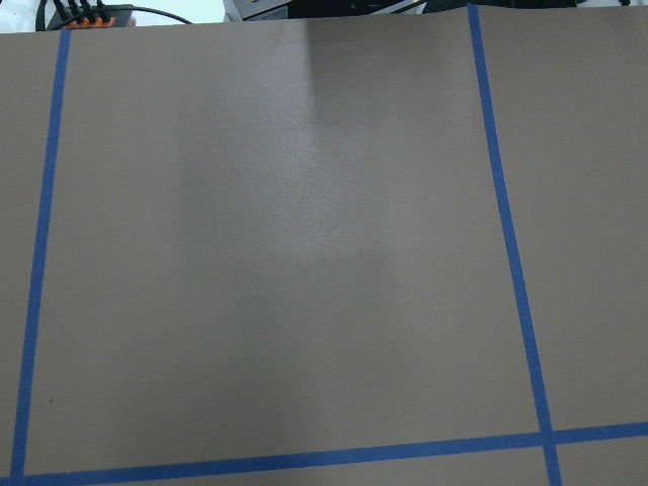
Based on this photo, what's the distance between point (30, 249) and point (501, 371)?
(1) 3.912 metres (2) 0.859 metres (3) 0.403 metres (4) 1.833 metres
3
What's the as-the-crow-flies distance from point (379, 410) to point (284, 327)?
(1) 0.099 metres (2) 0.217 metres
1
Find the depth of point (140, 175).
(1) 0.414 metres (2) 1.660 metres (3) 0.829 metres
1
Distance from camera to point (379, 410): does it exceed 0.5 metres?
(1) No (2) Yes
1
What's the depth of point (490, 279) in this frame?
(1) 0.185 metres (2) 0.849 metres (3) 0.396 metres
3
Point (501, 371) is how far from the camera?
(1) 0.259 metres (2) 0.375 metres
2
